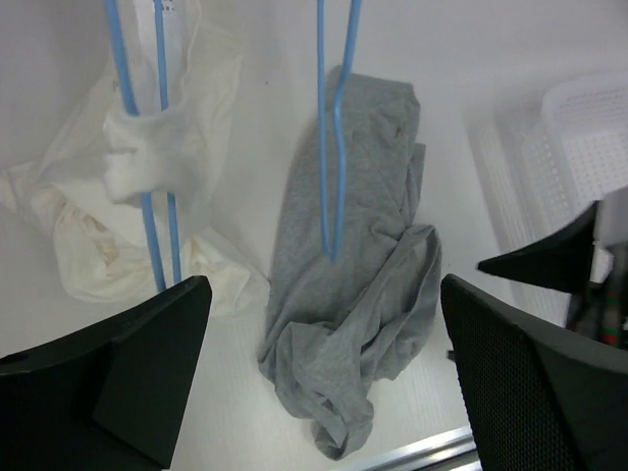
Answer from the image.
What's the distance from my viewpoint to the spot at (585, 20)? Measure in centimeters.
Around 60.7 centimeters.

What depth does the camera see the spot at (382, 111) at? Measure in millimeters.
Around 493 millimeters.

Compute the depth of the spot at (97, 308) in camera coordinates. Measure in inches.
Around 17.1 inches.

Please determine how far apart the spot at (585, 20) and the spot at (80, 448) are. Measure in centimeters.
Around 80.2 centimeters.

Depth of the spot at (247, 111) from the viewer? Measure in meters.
Around 0.497 meters.

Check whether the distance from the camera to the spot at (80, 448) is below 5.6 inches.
Yes.

